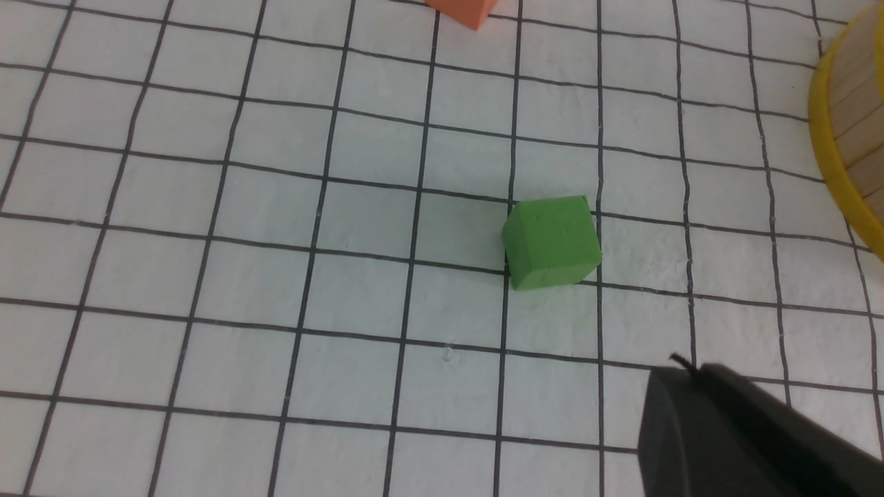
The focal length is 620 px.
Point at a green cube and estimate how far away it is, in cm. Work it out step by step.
Location: (550, 242)
Opposite edges: (505, 248), (596, 236)
Apparent size = √((596 - 505)² + (248 - 236)²) = 92 px
Actual size ≈ 4.5 cm
Distance from the camera = focal length × actual size / apparent size = 620 × 4.5 / 92 = 30.3 cm
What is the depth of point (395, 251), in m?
0.31
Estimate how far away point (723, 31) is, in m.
0.39
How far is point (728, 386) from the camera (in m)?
0.10
